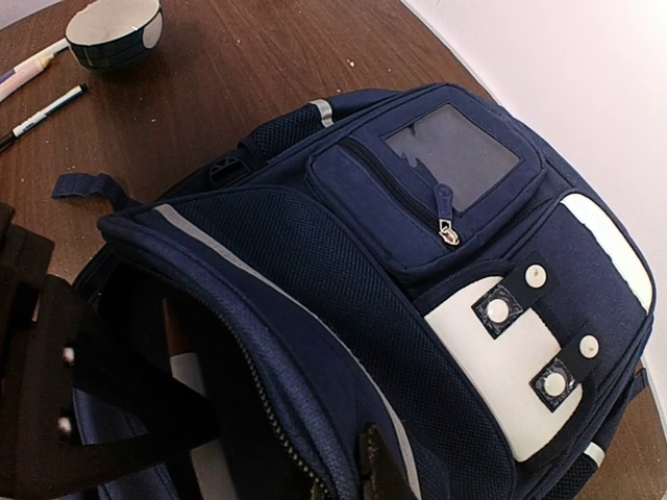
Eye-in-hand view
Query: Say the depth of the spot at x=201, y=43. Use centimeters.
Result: approx. 35.6 cm
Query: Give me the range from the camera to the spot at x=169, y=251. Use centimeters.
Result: approx. 10.6 cm
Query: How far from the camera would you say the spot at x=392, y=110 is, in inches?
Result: approx. 10.1 in
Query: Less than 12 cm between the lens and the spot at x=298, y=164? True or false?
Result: false
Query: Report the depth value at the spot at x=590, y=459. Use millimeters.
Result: approx. 174 mm
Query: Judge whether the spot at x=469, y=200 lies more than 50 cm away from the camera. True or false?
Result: false
